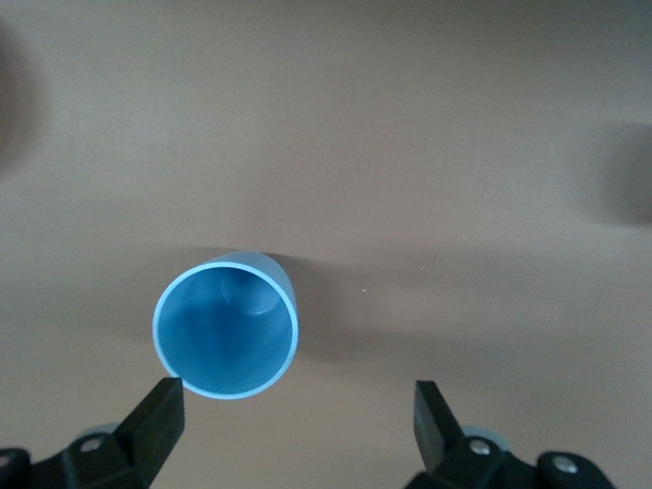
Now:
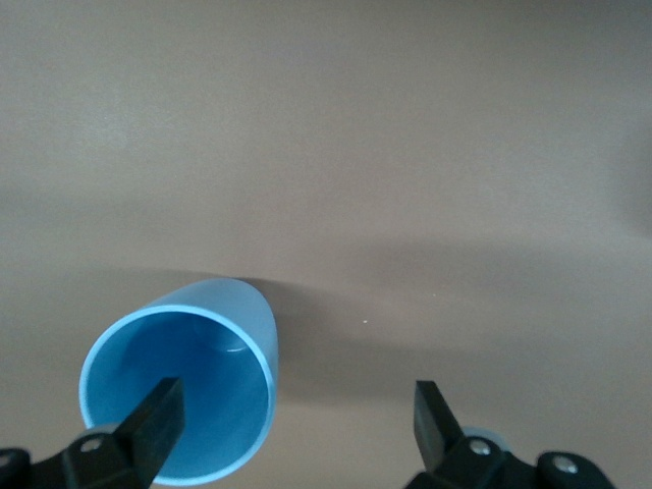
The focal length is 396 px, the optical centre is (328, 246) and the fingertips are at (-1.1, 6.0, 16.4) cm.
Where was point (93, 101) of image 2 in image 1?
[142, 106]
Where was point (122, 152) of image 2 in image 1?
[166, 148]
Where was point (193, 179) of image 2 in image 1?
[223, 171]
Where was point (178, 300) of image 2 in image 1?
[220, 260]
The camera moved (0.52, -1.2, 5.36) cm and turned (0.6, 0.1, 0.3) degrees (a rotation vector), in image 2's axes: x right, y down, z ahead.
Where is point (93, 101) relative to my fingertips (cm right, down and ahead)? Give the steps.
Match in image 1: (142, 106)
Lens distortion: small
With the camera's turn undone = (142, 106) rotated by (-0.6, -0.1, -0.3) degrees = (141, 112)
Shift in x = 141 - 93 = 48 px
Pixels from centre = 141 - 328 = -187 px
Depth = (focal length · move right - pixels from centre · move ahead) / shift = (396 · 0.52 - (-187) · 5.36) / 48 = (205.92 - (-1002.32)) / 48 = 1208.24 / 48 = 25.2 cm
Right of the camera ≈ -15.2 cm
Down from the camera ≈ -9.3 cm
From the fingertips = (right, down, depth) - fingertips = (-15.2, -9.3, 25.2) - (-1.1, 6.0, 16.4) = (-14.1, -15.3, 8.8) cm
Between the fingers? no
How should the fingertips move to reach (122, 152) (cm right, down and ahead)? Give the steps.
Match in image 1: (166, 148)
Lens distortion: small
With the camera's turn undone = (166, 148) rotated by (-0.6, -0.1, -0.3) degrees = (165, 153)
Shift in x = 165 - 122 = 43 px
Pixels from centre = 165 - 328 = -163 px
Depth = (focal length · move right - pixels from centre · move ahead) / shift = (396 · 0.52 - (-163) · 5.36) / 43 = (205.92 - (-873.68)) / 43 = 1079.6 / 43 = 25.1 cm
Right of the camera = (x - centre x) · depth / focal length = (122 - 328) · 25.1 / 396 = -13.1 cm
Down from the camera = (y - centre y) · depth / focal length = (152 - 246) · 25.1 / 396 = -6.0 cm
From the fingertips = (right, down, depth) - fingertips = (-13.1, -6.0, 25.1) - (-1.1, 6.0, 16.4) = (-12.0, -12.0, 8.7) cm
Between the fingers? no
